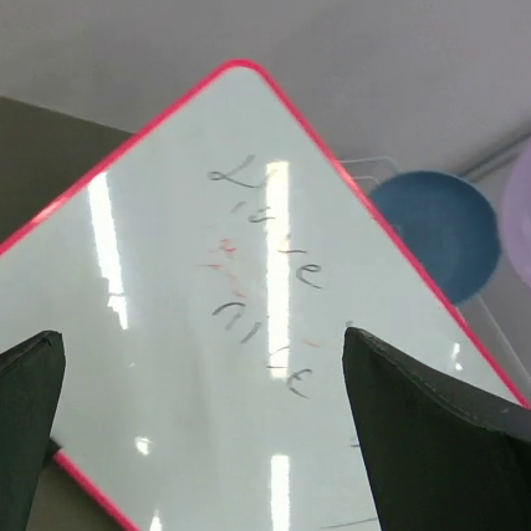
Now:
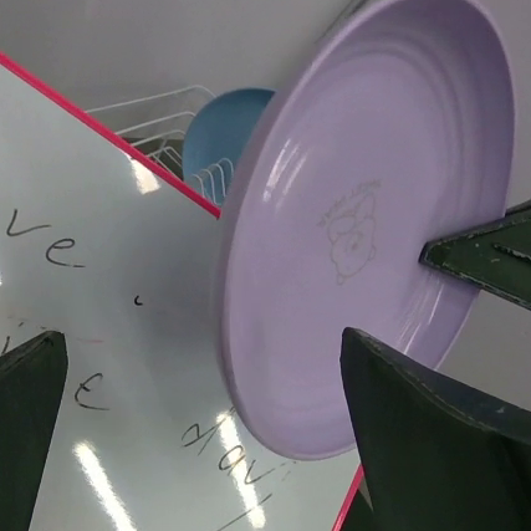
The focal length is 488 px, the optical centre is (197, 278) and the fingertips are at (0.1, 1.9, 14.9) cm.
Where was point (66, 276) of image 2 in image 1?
[307, 291]
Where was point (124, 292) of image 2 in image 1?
[343, 315]
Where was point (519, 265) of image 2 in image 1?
out of view
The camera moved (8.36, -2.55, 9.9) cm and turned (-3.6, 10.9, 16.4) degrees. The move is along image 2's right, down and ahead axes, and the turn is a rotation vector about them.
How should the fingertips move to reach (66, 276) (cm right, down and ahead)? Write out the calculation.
In image 1: (307, 291)
Lens distortion: small
Without the rotation = (307, 291) rotated by (3.6, -10.9, -16.4) degrees = (209, 243)
Disparity in x = 209 - 66 = 143 px
Pixels from centre = 209 - 197 = 12 px
Depth = (focal length * move right - pixels from centre * move ahead) / disparity = (488 * 8.36 - 12 * 9.9) / 143 = (4079.68 - 118.8) / 143 = 3960.88 / 143 = 27.7 cm
Right of the camera = (x - centre x) * depth / focal length = (66 - 197) * 27.7 / 488 = -7.4 cm
Down from the camera = (y - centre y) * depth / focal length = (276 - 278) * 27.7 / 488 = -0.1 cm
From the fingertips = (right, down, depth) - fingertips = (-7.4, -0.1, 27.7) - (0.1, 1.9, 14.9) = (-7.5, -2.0, 12.8) cm
Would the fingertips close on that exact spot? no
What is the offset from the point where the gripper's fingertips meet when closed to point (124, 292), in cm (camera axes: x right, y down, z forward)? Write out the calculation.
In image 1: (343, 315)
Lens distortion: small
Without the rotation = (343, 315) rotated by (3.6, -10.9, -16.4) degrees = (247, 256)
Disparity in x = 247 - 124 = 123 px
Pixels from centre = 247 - 197 = 50 px
Depth = (focal length * move right - pixels from centre * move ahead) / disparity = (488 * 8.36 - 50 * 9.9) / 123 = (4079.68 - 495) / 123 = 3584.68 / 123 = 29.1 cm
Right of the camera = (x - centre x) * depth / focal length = (124 - 197) * 29.1 / 488 = -4.4 cm
Down from the camera = (y - centre y) * depth / focal length = (292 - 278) * 29.1 / 488 = 0.8 cm
From the fingertips = (right, down, depth) - fingertips = (-4.4, 0.8, 29.1) - (0.1, 1.9, 14.9) = (-4.5, -1.1, 14.2) cm
Would the fingertips close on that exact spot? no
